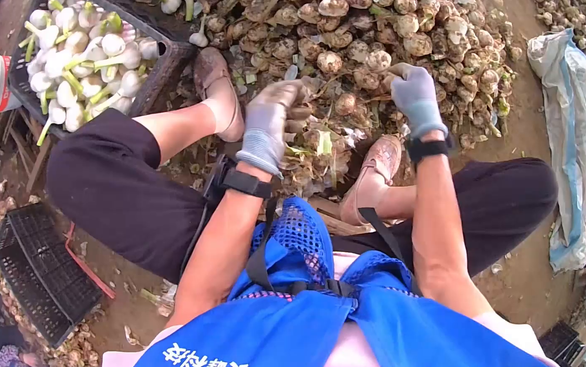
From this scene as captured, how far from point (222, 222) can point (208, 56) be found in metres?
0.432

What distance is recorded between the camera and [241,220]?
0.317 meters

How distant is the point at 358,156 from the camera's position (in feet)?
2.021

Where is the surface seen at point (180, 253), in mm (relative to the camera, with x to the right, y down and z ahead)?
(-150, 93, 315)

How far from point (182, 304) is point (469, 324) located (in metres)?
0.309

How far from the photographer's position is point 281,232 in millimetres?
298

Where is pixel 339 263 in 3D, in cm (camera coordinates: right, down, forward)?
(5.7, 9.9, 30.9)

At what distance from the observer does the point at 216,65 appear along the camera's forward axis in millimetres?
531

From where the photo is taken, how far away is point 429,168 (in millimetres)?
314

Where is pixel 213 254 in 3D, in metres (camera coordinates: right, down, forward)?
(-0.098, 0.086, 0.298)

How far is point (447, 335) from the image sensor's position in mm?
151

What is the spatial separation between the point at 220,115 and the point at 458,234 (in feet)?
1.583

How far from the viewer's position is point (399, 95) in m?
0.330

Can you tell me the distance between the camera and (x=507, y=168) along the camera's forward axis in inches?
11.87

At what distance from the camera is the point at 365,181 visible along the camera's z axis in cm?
53.7
